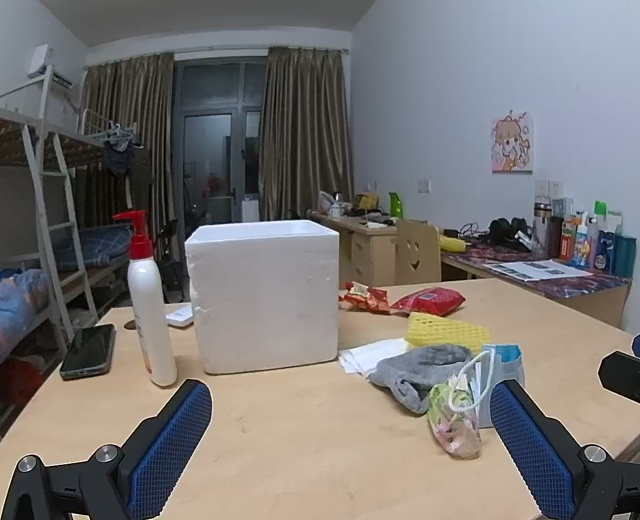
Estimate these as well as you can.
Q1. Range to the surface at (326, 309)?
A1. It's 0.390 meters away.

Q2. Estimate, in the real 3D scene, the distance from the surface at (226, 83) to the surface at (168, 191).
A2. Roughly 1.471 meters in a straight line.

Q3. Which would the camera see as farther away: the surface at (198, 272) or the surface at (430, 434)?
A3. The surface at (198, 272) is the farther one.

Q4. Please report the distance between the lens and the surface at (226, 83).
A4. Approximately 3.556 meters.

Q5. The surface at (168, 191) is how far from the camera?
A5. Depth: 3.480 meters.

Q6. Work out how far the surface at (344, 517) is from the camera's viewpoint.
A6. It's about 0.178 meters away.

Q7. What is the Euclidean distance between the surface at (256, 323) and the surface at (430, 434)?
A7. I get 0.221 meters.

